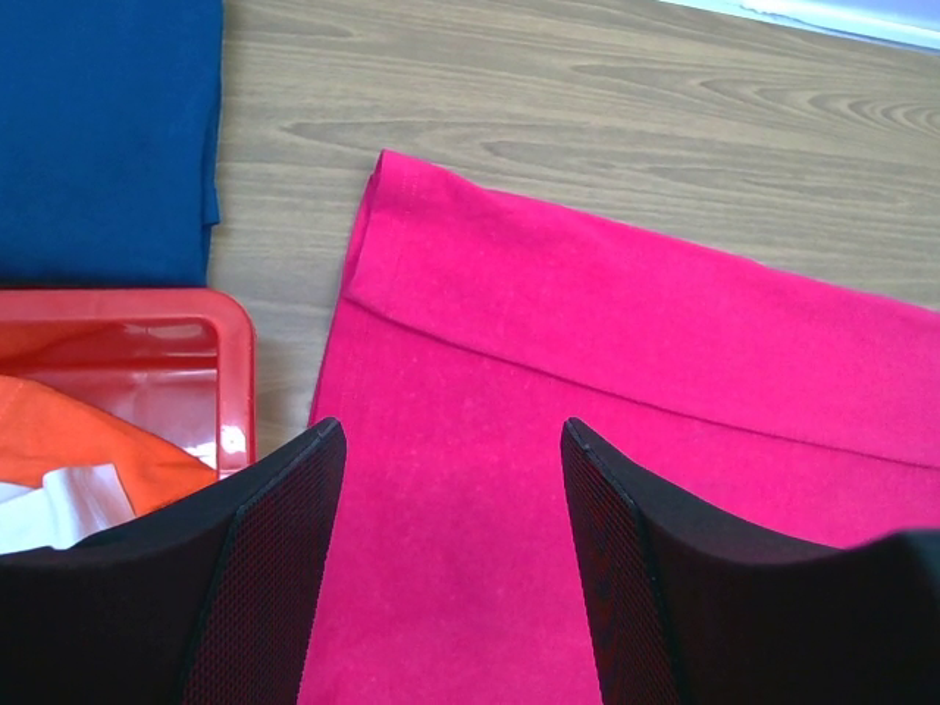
Q1. By how much, and which way, is the dark blue cloth located at (109,81) off to the side of the gripper?
A1. 7.2 inches left

Q2. tcp to the dark blue cloth located at (109,81) along the approach axis, how far
A2. approx. 8.7 inches

